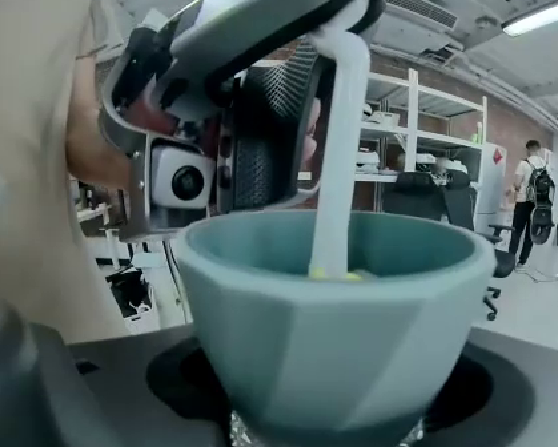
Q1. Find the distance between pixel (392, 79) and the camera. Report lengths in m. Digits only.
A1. 1.27

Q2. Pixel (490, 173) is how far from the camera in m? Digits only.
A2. 1.40

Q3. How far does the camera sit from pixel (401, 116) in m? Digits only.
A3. 1.87

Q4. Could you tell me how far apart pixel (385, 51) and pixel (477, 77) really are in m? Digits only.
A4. 1.38

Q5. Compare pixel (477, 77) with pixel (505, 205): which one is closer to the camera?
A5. pixel (477, 77)

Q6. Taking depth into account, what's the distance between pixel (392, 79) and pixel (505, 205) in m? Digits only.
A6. 2.48

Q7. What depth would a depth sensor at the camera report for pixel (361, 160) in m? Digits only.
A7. 1.52

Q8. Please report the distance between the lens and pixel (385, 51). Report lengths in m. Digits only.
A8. 1.63

